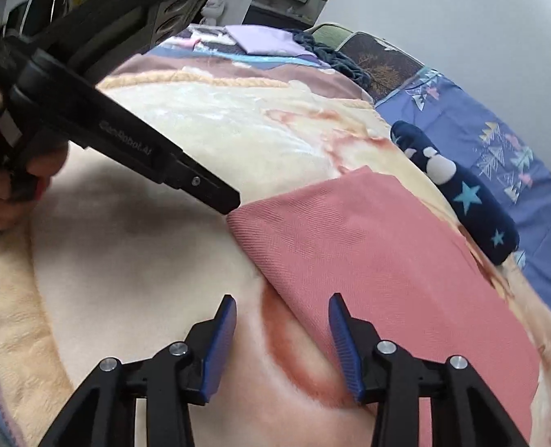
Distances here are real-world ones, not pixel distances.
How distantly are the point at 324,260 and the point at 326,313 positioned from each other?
41mm

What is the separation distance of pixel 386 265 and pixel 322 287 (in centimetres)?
6.9

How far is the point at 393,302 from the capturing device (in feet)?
0.532

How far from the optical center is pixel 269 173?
0.713 feet

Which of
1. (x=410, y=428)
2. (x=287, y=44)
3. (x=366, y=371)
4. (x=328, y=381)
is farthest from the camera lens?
(x=287, y=44)

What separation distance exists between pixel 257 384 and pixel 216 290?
0.179ft

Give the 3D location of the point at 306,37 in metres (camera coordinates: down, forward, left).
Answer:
(-0.929, 0.978, -0.144)

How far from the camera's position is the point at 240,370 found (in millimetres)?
102

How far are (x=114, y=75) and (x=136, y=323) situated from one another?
0.444 metres

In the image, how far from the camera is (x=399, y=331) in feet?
0.479

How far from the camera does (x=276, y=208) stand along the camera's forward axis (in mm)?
183

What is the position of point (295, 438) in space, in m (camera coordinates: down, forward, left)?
(0.100, 0.083, -0.008)

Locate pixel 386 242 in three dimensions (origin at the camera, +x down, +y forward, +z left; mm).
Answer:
(16, 206, -99)

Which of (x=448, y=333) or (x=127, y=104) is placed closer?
(x=448, y=333)

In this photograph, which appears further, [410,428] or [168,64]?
[168,64]

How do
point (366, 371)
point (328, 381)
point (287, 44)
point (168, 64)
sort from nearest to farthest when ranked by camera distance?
point (366, 371) < point (328, 381) < point (168, 64) < point (287, 44)

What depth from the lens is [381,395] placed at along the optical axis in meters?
0.056

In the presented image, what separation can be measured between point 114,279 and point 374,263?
7.00 inches

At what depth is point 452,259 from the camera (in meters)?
0.238

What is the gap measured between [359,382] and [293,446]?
60mm

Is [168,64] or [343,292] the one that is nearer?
[343,292]

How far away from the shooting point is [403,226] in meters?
0.238

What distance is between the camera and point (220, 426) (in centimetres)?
7.9
